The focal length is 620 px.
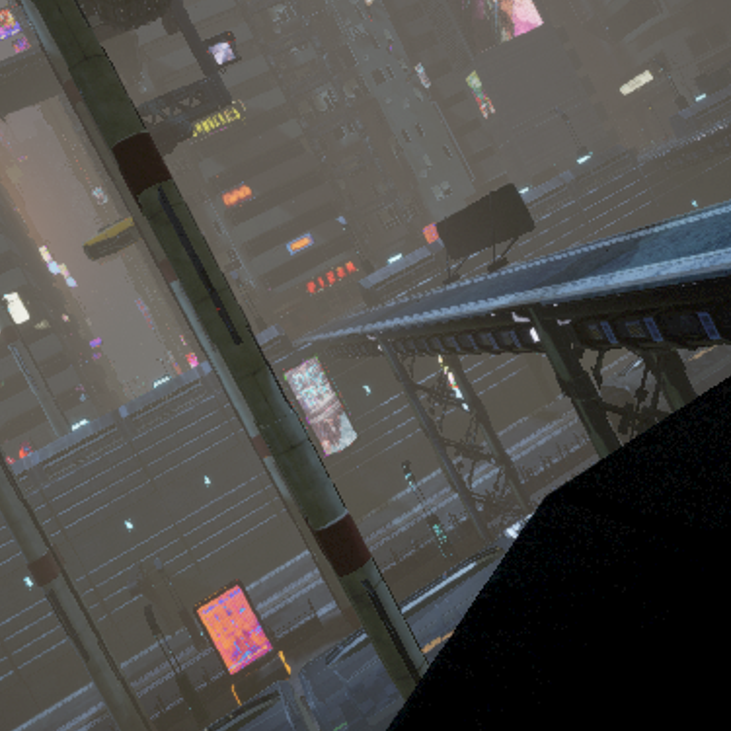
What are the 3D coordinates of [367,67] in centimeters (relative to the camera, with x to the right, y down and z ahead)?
(7, -2753, 5595)

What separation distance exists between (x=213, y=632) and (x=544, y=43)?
5747 cm

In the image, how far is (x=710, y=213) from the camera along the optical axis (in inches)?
579

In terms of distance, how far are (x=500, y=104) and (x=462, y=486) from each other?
41.6 meters

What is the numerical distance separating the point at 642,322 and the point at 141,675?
3465cm

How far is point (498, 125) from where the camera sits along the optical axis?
59.0m

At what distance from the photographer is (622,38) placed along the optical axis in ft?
253

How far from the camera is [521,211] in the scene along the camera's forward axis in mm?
24627

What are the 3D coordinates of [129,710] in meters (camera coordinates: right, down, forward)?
(-10.21, 14.74, 26.98)

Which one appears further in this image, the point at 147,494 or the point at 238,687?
the point at 147,494

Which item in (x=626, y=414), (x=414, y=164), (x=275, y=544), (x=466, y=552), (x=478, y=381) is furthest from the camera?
(x=414, y=164)

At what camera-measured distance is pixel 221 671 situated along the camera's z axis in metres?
32.1

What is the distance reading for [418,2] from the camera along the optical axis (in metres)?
59.2

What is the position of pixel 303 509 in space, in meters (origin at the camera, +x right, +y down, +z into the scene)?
(-1.48, 3.26, 14.43)

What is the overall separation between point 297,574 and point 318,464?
28.0 meters

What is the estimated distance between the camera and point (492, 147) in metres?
61.5

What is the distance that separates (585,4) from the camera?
78307 mm

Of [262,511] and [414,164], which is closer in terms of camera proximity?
[262,511]

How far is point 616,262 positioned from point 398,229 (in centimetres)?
4355

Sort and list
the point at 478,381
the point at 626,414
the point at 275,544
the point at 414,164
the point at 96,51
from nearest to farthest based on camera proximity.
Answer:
1. the point at 96,51
2. the point at 626,414
3. the point at 275,544
4. the point at 478,381
5. the point at 414,164

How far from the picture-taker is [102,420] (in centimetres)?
3895

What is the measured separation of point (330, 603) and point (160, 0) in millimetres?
29471

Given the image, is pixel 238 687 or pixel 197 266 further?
pixel 238 687
